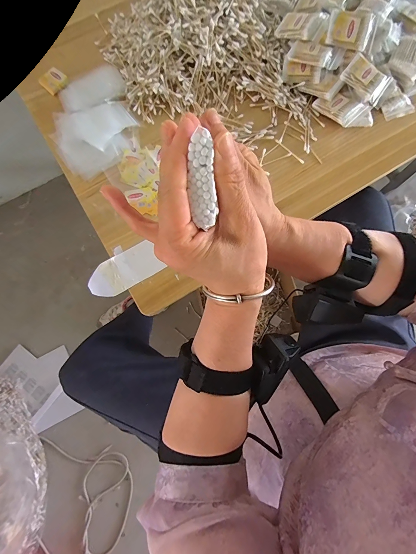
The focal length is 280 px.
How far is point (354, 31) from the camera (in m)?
0.506
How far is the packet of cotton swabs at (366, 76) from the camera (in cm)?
53.4
